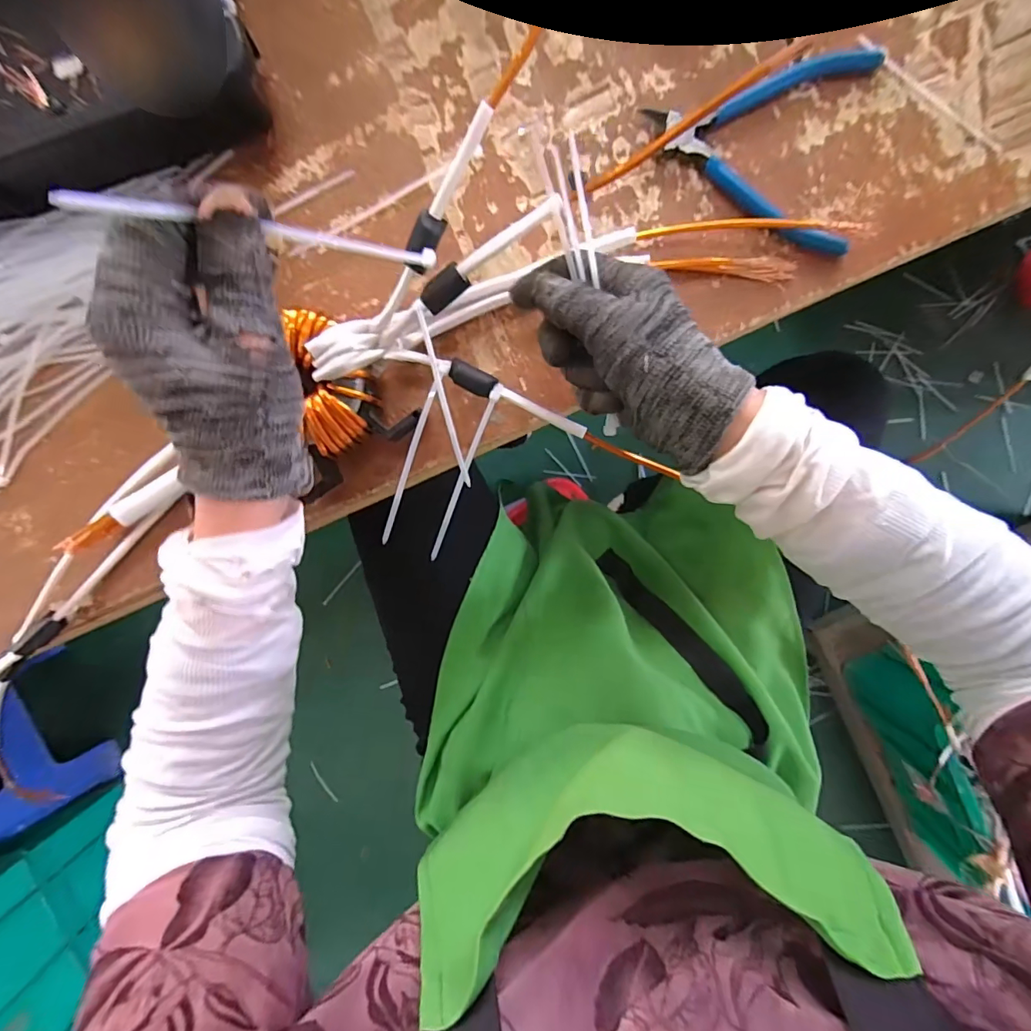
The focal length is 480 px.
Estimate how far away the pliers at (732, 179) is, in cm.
30.1
